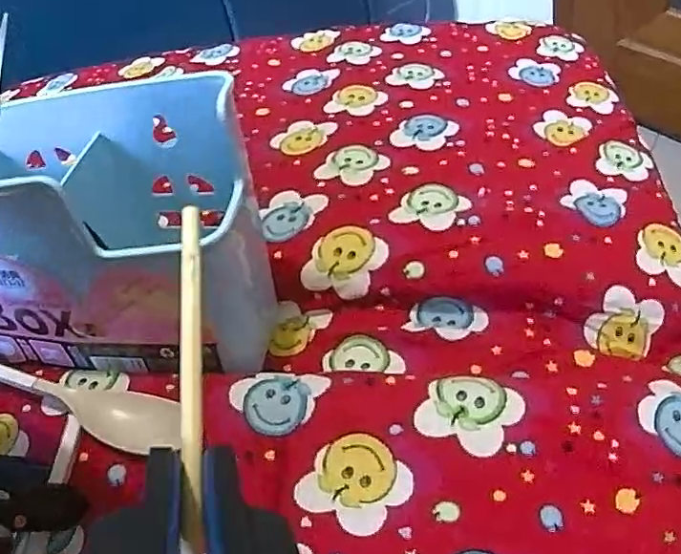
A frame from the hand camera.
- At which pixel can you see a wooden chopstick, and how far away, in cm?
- x=189, y=342, 13 cm
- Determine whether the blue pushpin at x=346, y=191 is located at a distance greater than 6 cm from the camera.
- I can't see the blue pushpin here.
